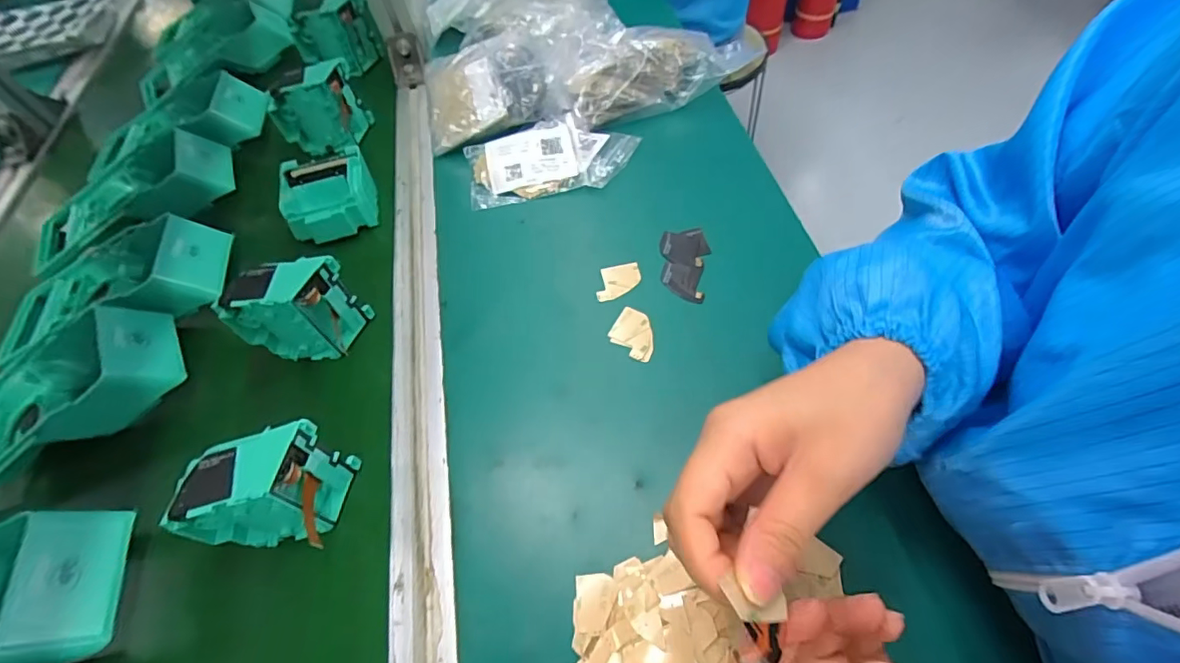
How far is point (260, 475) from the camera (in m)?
0.283
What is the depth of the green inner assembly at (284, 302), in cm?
37.8
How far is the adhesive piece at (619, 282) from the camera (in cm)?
41.4
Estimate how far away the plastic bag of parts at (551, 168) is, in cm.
48.8
